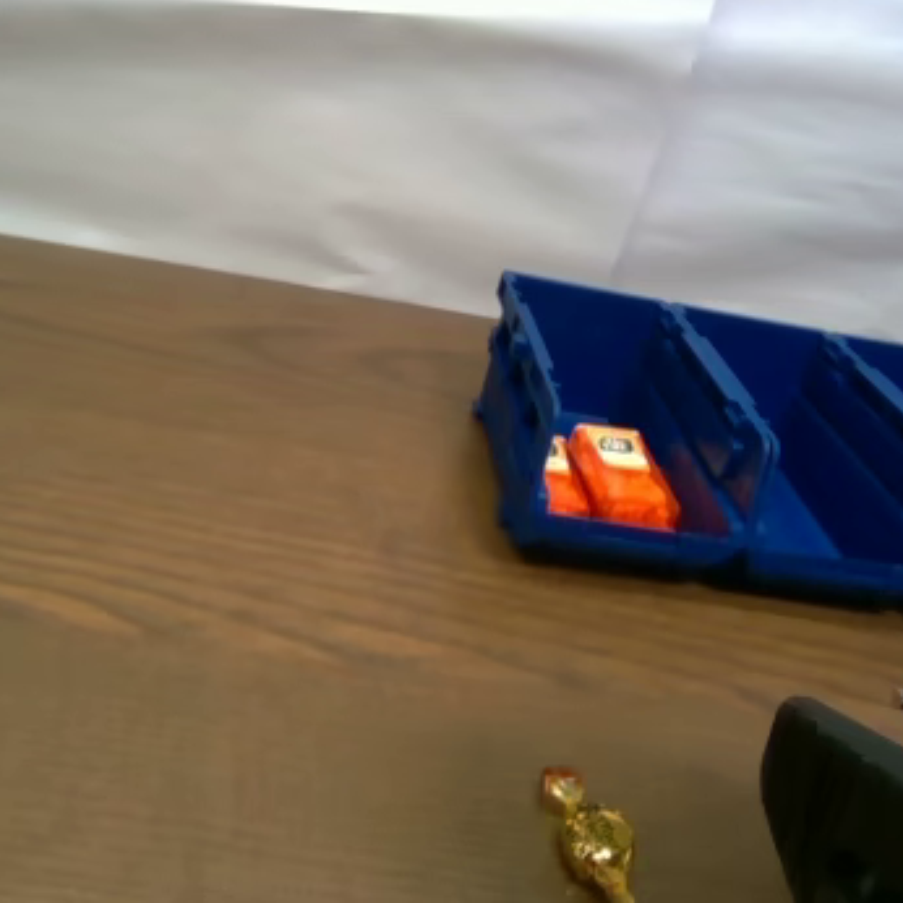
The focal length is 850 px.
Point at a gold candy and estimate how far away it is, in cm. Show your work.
Location: (598, 836)
Opposite edges: (559, 845), (628, 822)
Apparent size = √((628 - 559)² + (845 - 822)²) = 73 px
Physical size ≈ 2.4 cm
Distance from the camera = focal length × physical size / apparent size = 850 × 2.4 / 73 = 27.9 cm
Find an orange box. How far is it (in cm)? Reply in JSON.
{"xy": [627, 486], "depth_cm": 40.1}
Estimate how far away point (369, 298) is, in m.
0.597
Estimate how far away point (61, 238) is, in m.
0.581
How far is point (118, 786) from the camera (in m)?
0.259
